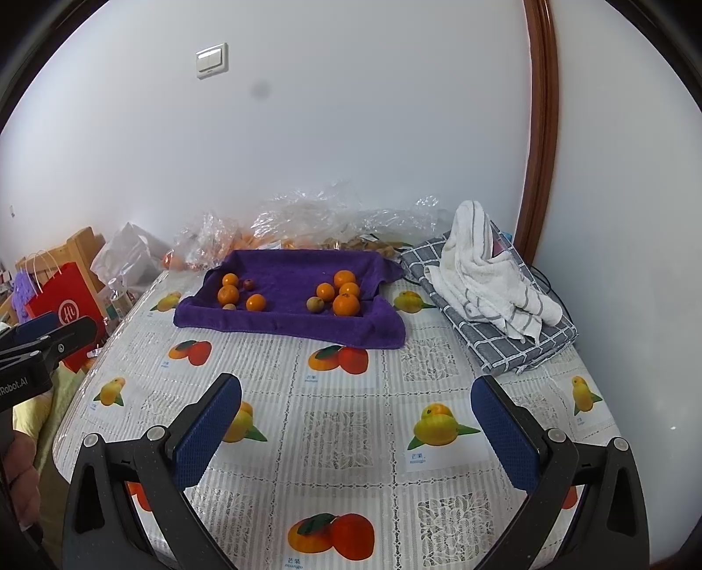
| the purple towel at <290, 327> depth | 39.6 centimetres |
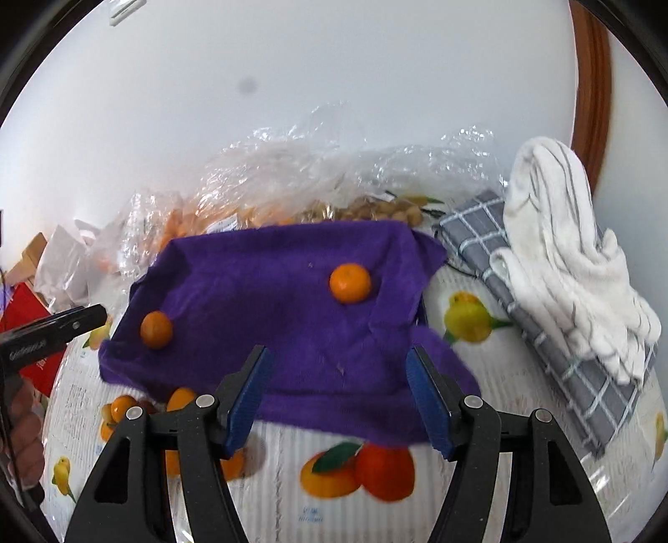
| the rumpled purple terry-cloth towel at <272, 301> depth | 26.3 centimetres |
